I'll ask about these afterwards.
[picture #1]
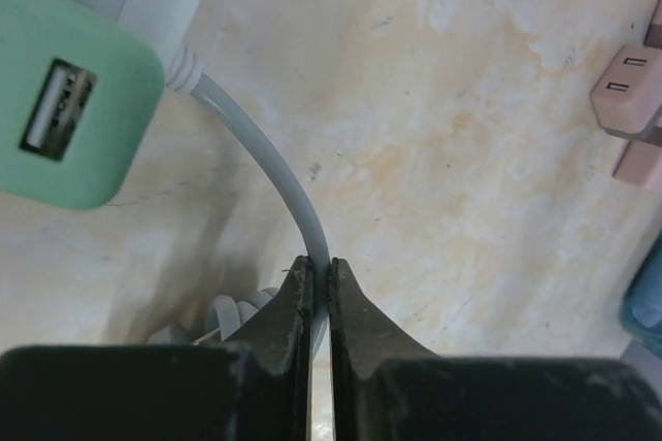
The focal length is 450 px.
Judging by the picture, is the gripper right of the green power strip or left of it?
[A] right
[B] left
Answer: [A]
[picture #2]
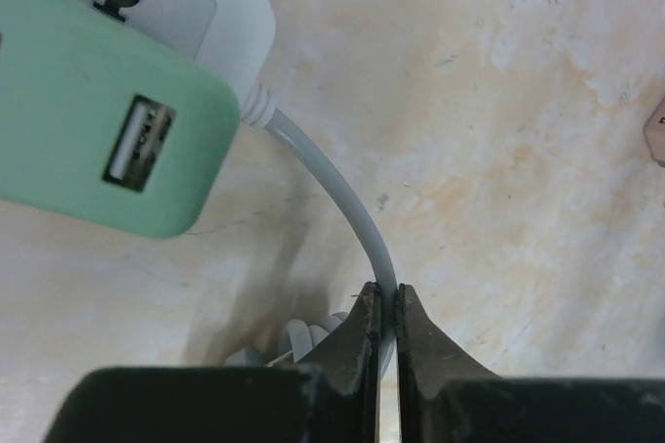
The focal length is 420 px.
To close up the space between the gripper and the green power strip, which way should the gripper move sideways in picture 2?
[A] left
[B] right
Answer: [A]
